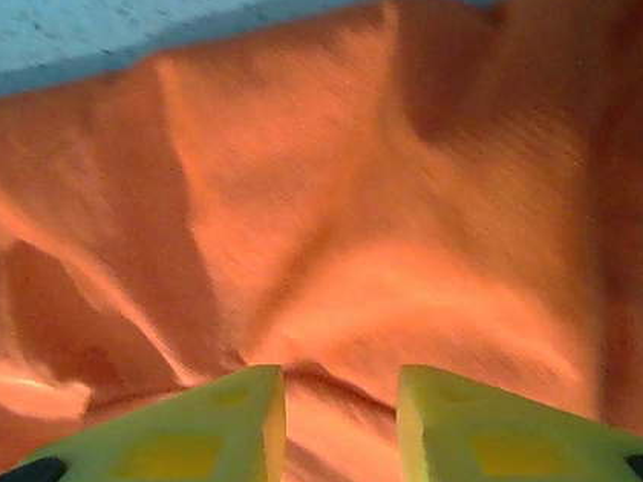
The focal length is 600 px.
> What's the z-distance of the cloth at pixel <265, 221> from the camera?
0.166 metres
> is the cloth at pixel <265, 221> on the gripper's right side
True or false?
false
